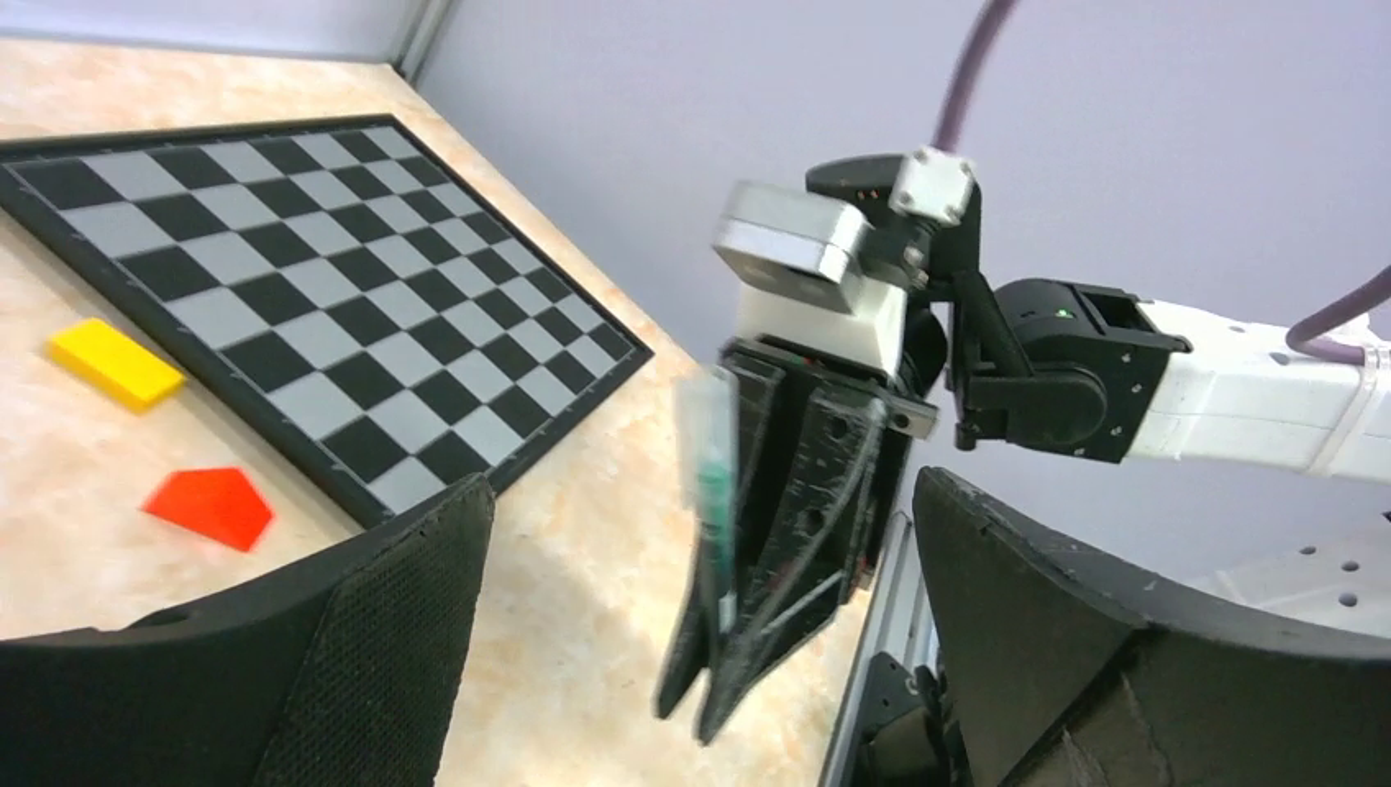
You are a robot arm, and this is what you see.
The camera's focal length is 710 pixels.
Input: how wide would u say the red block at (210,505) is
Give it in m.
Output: 0.032
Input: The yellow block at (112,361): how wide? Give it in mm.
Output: 28
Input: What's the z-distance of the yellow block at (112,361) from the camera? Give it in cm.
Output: 34.1
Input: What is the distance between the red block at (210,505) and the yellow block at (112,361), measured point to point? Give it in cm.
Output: 9.2
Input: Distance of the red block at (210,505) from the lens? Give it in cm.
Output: 32.4
